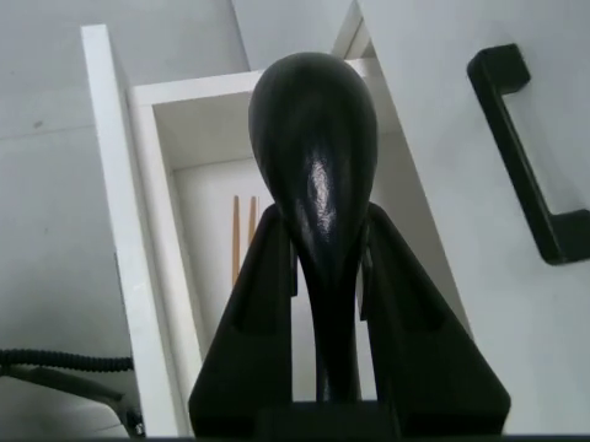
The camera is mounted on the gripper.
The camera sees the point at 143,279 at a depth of 21.3 centimeters.
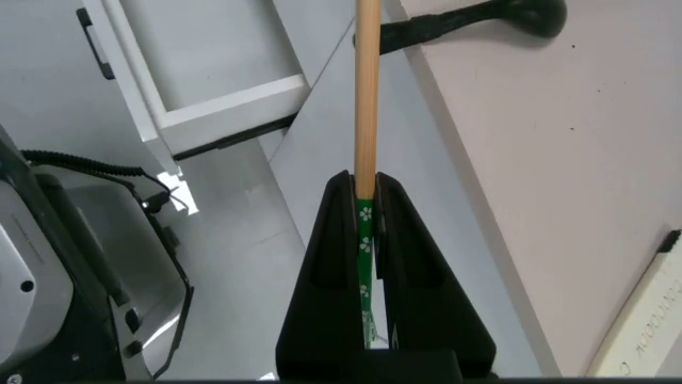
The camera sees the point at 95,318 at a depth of 25.9 centimeters.
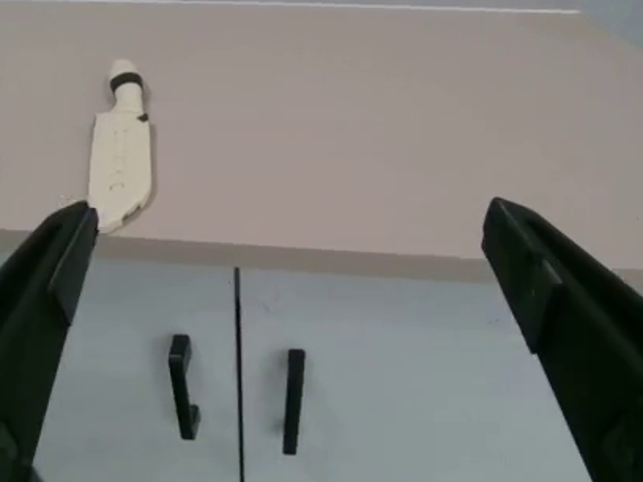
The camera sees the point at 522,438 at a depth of 49.2 centimeters.
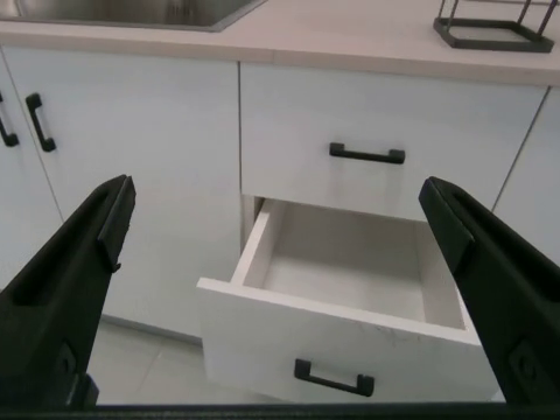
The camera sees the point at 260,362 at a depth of 52.5 centimeters.
